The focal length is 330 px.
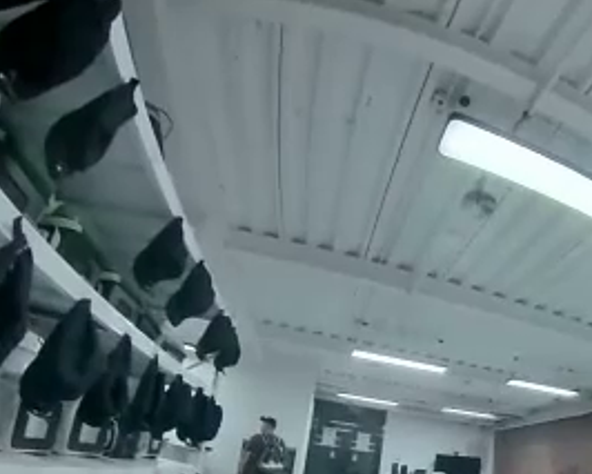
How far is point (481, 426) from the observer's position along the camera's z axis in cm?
425.1

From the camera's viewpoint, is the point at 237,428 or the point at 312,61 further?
the point at 237,428

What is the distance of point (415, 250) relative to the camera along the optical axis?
2.69m

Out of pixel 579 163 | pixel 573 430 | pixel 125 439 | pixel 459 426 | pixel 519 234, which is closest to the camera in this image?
pixel 125 439

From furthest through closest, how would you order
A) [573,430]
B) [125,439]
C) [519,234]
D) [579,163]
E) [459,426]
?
[459,426]
[573,430]
[519,234]
[579,163]
[125,439]

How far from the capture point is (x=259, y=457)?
4.01m

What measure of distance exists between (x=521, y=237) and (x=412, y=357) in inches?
100.60

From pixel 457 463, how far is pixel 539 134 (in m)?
4.51

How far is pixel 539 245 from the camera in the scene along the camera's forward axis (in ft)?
7.00

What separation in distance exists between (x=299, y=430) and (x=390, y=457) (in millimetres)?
1456

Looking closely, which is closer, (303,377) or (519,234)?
(519,234)

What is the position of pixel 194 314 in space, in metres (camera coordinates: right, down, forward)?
(-0.406, 0.285, 1.367)

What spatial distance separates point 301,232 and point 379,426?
3.25m

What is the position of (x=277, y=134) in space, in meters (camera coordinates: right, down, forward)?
(-0.129, -0.632, 2.265)

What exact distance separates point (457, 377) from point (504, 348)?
0.85m

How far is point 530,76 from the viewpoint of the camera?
1.28 m

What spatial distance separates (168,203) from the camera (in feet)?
3.80

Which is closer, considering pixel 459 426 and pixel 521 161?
pixel 521 161

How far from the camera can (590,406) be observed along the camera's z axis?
9.838ft

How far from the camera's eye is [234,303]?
3.93 meters

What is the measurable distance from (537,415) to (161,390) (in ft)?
17.11

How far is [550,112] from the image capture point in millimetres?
1324

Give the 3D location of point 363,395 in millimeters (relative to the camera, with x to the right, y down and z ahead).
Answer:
(875, 2204, 4369)
